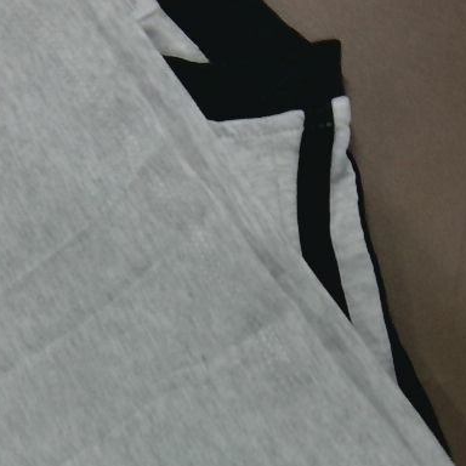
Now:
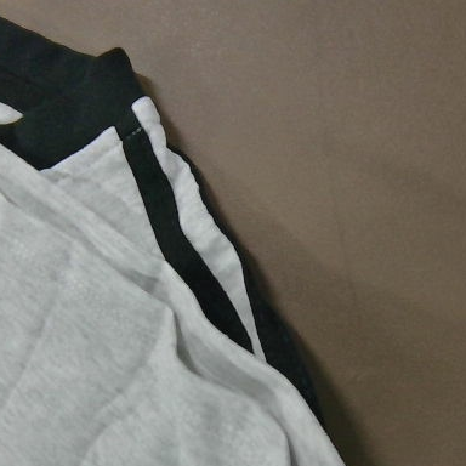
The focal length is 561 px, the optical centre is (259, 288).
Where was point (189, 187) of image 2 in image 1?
[349, 195]
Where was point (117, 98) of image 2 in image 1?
[317, 86]
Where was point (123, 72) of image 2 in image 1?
[332, 64]
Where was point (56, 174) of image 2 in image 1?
[221, 129]
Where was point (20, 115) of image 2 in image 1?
[205, 60]
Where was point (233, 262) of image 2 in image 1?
[370, 285]
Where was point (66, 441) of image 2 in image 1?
[129, 386]
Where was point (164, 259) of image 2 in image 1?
[301, 254]
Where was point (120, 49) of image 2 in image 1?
[338, 42]
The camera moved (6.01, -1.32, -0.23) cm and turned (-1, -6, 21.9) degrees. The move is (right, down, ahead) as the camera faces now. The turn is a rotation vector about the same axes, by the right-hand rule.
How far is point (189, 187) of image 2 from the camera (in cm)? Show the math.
Same point in image 1: (349, 195)
Lens distortion: small
Without the rotation = (349, 195) rotated by (1, 6, -21.9) degrees = (365, 145)
Parallax in x = 365 − 189 = 176 px
Pixels from centre = 365 − 259 = 106 px
Depth = (focal length × move right − pixels from centre × move ahead) ÷ parallax = (561 × 6.01 − 106 × (-0.23)) ÷ 176 = (3371.61 − (-24.38)) ÷ 176 = 3395.99 ÷ 176 = 19.3 cm
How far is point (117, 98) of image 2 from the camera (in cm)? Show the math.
Same point in image 1: (317, 86)
Lens distortion: small
Without the rotation = (317, 86) rotated by (1, 6, -21.9) degrees = (293, 55)
Parallax in x = 293 − 117 = 176 px
Pixels from centre = 293 − 259 = 34 px
Depth = (focal length × move right − pixels from centre × move ahead) ÷ parallax = (561 × 6.01 − 34 × (-0.23)) ÷ 176 = (3371.61 − (-7.82)) ÷ 176 = 3379.43 ÷ 176 = 19.2 cm
